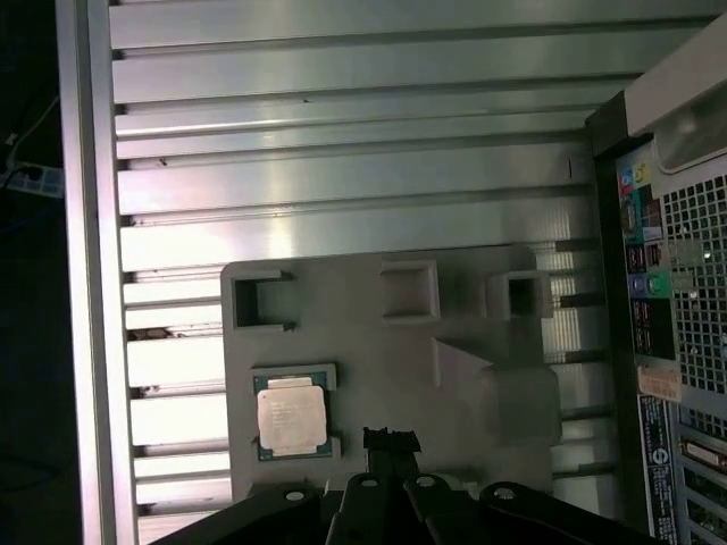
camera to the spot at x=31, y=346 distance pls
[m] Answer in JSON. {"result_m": 1.104}
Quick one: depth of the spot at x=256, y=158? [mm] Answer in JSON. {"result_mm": 316}
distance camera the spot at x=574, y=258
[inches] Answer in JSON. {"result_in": 12.6}
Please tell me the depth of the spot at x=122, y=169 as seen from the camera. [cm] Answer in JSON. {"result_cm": 31.5}
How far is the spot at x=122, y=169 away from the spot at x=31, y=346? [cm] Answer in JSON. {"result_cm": 105.5}
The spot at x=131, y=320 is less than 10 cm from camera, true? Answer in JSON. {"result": false}
